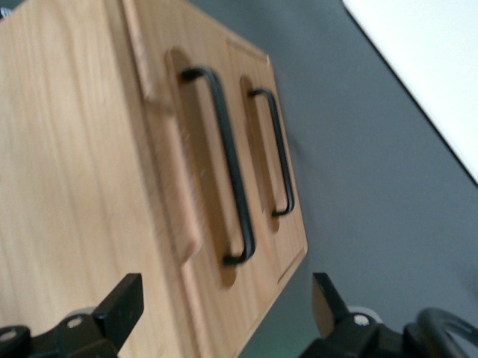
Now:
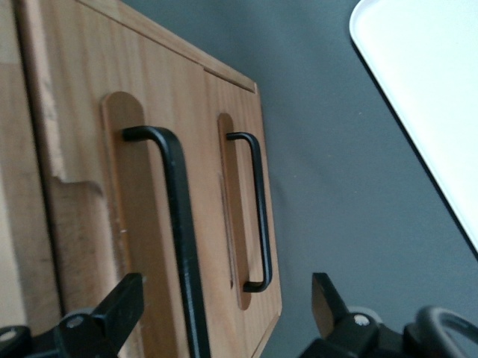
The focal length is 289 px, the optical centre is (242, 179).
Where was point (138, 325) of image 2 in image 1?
[200, 199]
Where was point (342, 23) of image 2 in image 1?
out of view
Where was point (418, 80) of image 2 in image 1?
[406, 32]
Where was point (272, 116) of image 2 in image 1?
[284, 82]
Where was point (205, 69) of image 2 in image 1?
[227, 40]
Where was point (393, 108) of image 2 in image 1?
[386, 60]
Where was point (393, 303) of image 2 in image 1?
[403, 230]
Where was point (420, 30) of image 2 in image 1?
out of view
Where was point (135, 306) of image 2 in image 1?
on the gripper
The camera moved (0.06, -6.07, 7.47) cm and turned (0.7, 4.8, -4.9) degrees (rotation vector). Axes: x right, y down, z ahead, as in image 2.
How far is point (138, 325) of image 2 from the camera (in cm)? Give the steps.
Match in image 1: (200, 199)
Lens distortion: small
Corrected for the turn = (200, 199) rotated by (-0.7, -4.8, 4.9) degrees = (173, 198)
Disparity in y = 198 - 325 = -127 px
Pixels from centre = 198 - 179 = 19 px
Depth = (focal length * move down - pixels from centre * move ahead) / disparity = (289 * (-6.07) - 19 * 7.47) / (-127) = (-1754.23 - 141.93) / (-127) = -1896.16 / (-127) = 14.9 cm
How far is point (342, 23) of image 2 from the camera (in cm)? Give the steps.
Match in image 1: out of view, so can't triangulate
Estimated depth ~ 35.2 cm
